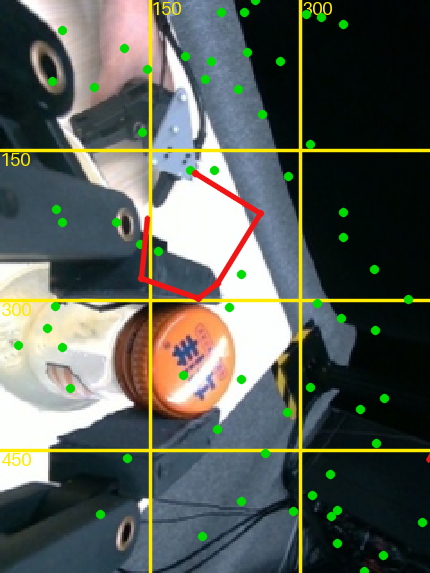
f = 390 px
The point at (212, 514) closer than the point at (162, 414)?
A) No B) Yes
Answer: A
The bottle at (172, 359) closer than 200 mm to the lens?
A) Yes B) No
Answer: A
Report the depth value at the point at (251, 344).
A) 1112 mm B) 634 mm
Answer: B
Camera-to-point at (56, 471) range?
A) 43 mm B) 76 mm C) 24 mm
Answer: B
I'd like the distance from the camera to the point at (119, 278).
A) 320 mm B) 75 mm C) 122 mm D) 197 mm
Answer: B
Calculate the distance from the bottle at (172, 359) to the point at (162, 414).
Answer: 15 mm
